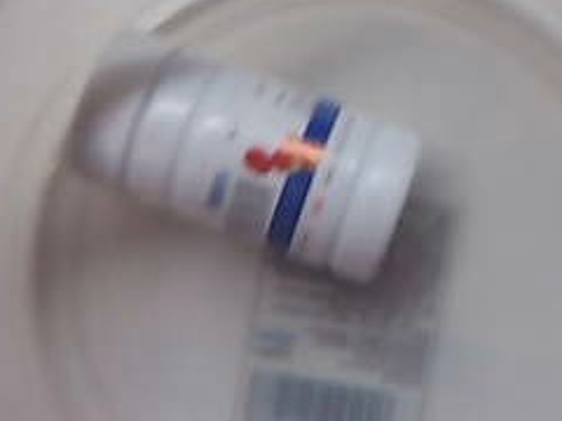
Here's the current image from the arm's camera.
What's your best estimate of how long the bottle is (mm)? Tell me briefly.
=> Looks like 62 millimetres.
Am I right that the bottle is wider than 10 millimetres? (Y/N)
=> Y
